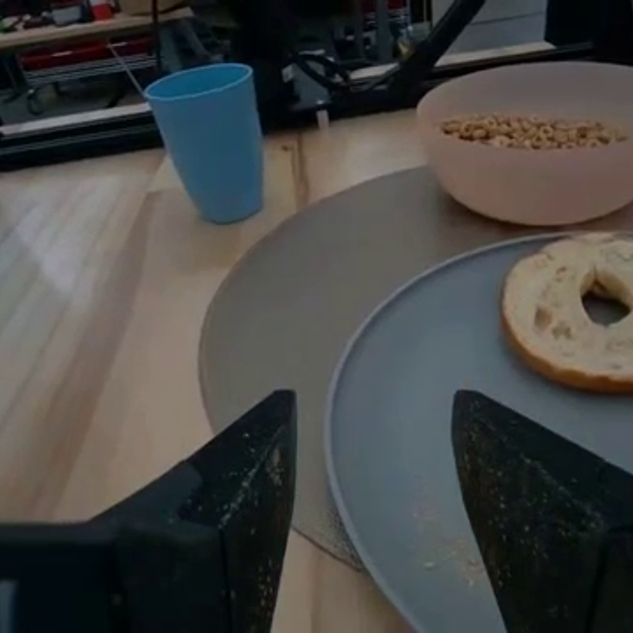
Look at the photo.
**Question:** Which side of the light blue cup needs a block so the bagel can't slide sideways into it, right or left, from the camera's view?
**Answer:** right

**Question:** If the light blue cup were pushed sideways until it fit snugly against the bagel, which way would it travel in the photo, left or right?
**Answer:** right

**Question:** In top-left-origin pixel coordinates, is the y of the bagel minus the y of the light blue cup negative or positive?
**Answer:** positive

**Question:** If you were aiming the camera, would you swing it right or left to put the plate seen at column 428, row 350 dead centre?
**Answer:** right

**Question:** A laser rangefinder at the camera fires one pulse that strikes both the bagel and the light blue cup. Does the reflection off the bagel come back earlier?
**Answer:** yes

